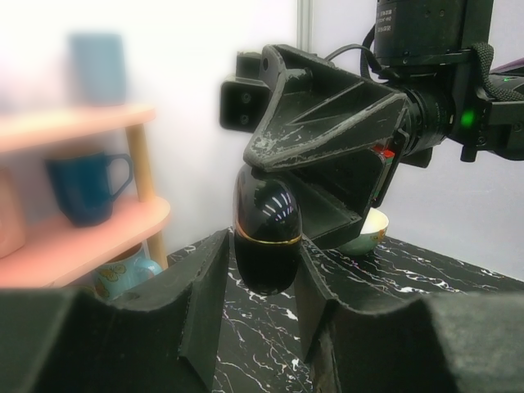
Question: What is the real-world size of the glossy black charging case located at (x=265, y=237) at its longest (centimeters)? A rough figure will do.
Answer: Probably 4 cm.

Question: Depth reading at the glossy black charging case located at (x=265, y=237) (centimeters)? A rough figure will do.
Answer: It's 11 cm away.

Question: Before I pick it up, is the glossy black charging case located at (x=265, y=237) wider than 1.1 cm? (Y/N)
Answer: Y.

